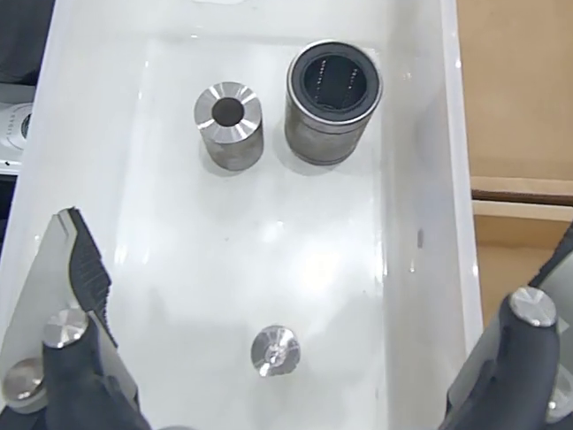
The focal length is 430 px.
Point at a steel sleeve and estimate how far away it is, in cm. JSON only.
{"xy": [332, 84], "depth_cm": 25.0}
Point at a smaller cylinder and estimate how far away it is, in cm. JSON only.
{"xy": [230, 121], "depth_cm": 24.9}
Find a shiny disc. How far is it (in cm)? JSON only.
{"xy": [274, 347], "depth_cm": 20.9}
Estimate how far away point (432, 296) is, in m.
0.206
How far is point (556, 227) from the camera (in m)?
0.231
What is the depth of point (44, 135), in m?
0.178
